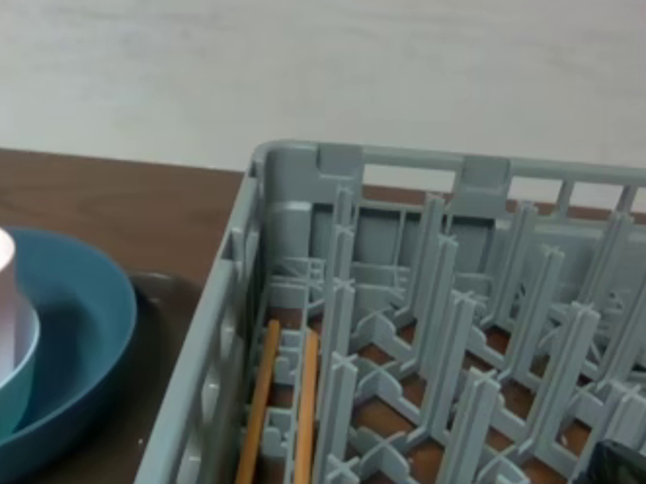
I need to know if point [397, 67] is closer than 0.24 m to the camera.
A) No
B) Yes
A) No
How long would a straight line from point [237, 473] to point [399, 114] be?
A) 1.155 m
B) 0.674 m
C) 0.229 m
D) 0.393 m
D) 0.393 m
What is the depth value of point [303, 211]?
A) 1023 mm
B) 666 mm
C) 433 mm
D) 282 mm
C) 433 mm
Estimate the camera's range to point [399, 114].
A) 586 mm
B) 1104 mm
A) 586 mm
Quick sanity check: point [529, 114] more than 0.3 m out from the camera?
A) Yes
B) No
A) Yes
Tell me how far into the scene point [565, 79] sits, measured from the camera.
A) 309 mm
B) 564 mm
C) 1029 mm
B) 564 mm
